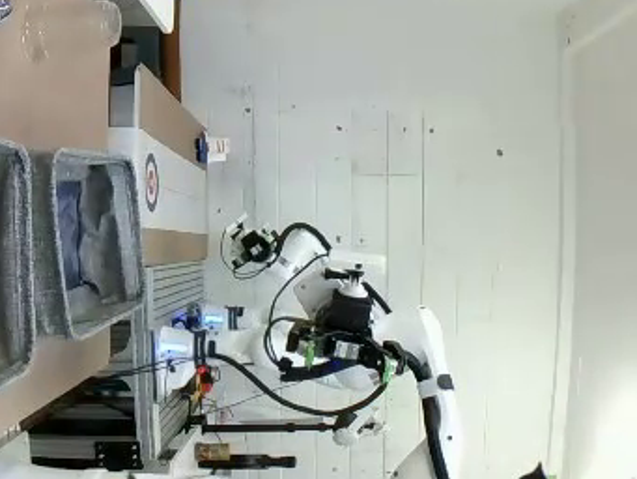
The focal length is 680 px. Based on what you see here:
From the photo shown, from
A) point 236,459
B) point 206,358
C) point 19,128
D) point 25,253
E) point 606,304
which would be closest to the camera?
point 25,253

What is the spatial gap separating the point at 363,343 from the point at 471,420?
3.129 m

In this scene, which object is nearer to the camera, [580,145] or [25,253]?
[25,253]

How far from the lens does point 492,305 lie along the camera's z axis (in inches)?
147.11

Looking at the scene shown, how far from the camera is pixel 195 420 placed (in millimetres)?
2554

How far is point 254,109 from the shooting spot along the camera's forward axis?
3684 mm

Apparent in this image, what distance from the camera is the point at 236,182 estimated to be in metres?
3.694

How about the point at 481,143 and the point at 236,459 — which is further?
the point at 481,143

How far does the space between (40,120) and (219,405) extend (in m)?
2.511

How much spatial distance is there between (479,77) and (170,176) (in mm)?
2080

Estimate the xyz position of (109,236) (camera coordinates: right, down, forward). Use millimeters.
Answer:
(-307, -8, 964)

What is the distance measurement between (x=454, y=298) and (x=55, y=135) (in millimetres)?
3103

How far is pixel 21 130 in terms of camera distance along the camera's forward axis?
76.6cm

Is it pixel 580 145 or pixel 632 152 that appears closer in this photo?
pixel 632 152

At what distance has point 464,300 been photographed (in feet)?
12.245

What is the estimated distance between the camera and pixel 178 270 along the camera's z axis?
2525 millimetres

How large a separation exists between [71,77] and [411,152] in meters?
2.912

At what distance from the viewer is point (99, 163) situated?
3.053 feet

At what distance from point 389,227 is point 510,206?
0.708 meters

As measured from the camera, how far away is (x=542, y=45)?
12.209ft

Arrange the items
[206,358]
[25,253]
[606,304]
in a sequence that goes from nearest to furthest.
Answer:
[25,253]
[206,358]
[606,304]

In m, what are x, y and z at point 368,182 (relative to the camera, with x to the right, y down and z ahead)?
(0.277, -0.315, 3.705)

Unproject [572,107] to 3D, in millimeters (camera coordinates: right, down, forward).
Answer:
(1453, -778, 3669)
